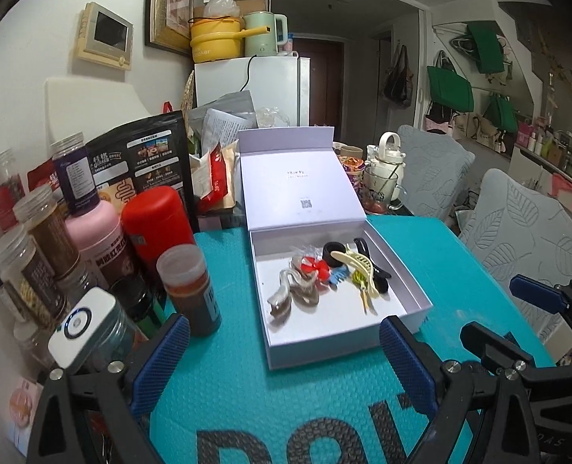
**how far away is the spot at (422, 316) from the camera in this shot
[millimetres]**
About 272 millimetres from the camera.

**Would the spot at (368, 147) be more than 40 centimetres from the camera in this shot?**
Yes.

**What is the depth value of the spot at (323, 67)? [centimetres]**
About 315.7 centimetres from the camera.

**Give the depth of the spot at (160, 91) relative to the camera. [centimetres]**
Its depth is about 67.0 centimetres.

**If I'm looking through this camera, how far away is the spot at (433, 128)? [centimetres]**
Approximately 155.0 centimetres.

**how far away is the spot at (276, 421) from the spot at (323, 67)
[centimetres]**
Roughly 413.5 centimetres.

